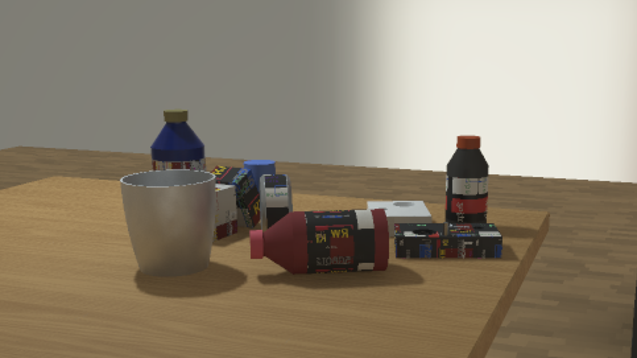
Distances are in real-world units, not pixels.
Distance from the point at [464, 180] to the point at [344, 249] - 24.5 cm
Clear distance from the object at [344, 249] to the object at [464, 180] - 16.1 cm
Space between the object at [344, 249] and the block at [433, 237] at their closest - 2.2 cm
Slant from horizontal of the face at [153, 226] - 84 degrees
